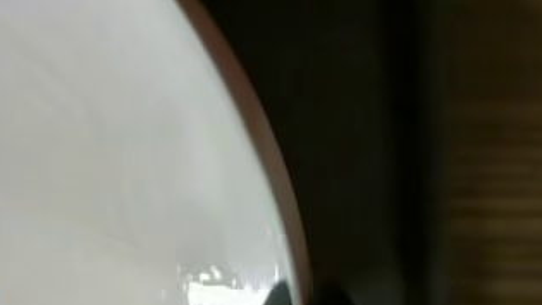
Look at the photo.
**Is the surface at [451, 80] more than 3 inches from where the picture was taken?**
yes

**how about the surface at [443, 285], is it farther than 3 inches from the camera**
yes

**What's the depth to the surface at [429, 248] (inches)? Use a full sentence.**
In camera coordinates, the surface at [429, 248] has a depth of 6.2 inches.

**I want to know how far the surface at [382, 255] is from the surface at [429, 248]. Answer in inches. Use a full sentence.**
Measured in 3D, the distance from the surface at [382, 255] to the surface at [429, 248] is 0.5 inches.

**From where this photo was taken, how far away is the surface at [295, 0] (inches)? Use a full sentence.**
The image puts the surface at [295, 0] at a depth of 5.9 inches.

